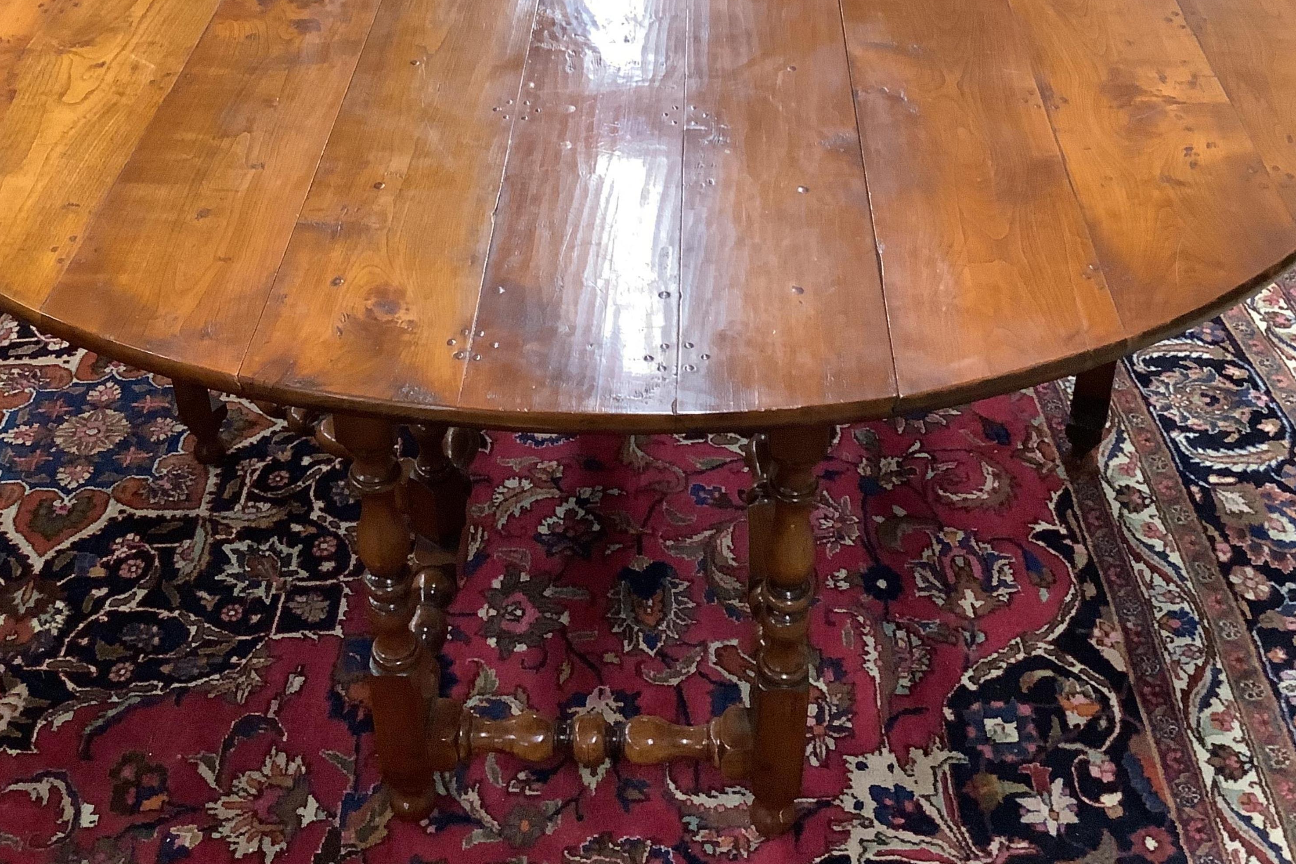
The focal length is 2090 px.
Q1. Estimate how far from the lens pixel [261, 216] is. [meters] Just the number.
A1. 2.42

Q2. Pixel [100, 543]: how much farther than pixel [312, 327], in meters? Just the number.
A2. 0.55

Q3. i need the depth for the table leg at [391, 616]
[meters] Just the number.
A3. 2.53

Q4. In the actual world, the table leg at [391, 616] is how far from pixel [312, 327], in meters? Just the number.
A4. 0.42

